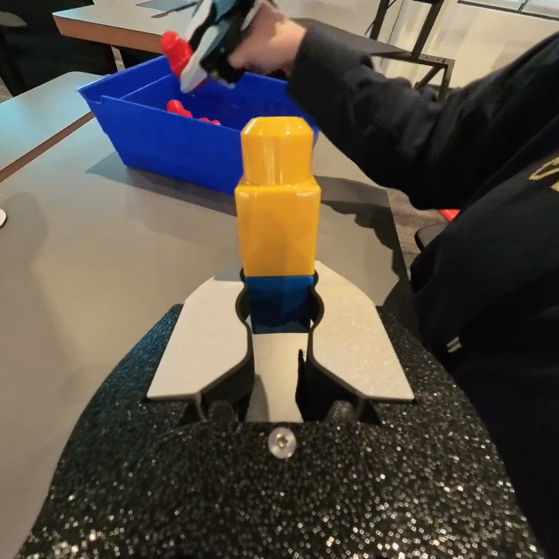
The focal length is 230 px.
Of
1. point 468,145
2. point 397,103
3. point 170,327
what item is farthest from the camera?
point 397,103

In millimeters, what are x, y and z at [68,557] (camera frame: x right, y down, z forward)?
(-33, 43, 36)

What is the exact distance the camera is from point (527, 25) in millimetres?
2608

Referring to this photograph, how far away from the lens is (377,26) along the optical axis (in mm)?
1928

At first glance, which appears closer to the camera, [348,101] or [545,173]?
[545,173]

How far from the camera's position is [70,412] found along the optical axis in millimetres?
189

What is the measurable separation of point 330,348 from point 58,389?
24.6 centimetres

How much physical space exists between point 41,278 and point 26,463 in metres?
0.18

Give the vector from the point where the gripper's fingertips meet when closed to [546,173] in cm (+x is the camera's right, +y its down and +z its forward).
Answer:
(18.1, -6.3, 1.6)

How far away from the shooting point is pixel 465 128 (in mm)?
265

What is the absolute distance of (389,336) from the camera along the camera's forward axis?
8.0 cm

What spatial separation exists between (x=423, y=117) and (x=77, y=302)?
0.45 meters

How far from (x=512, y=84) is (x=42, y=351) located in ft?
1.71

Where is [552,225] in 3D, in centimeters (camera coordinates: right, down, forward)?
(15.8, -3.1, 13.5)

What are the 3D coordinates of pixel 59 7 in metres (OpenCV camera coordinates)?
(-0.869, -1.077, 0.928)

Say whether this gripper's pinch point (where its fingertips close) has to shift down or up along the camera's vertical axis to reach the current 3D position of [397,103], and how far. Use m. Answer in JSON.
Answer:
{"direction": "up", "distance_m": 0.207}

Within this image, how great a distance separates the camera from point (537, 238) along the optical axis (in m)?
0.14

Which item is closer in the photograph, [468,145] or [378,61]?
[468,145]

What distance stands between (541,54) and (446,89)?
2.75 m

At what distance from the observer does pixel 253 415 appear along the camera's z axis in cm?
20.1

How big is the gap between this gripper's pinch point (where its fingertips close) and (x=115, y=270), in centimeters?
22.7

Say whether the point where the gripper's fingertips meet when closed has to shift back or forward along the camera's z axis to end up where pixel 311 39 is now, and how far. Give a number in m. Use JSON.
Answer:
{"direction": "forward", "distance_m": 0.134}

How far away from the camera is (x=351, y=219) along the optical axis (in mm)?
368

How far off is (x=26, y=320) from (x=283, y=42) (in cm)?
41.5

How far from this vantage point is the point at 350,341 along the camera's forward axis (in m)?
0.08

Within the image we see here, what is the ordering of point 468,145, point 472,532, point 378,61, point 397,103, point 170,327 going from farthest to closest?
1. point 378,61
2. point 397,103
3. point 468,145
4. point 170,327
5. point 472,532

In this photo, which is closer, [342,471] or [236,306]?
[342,471]
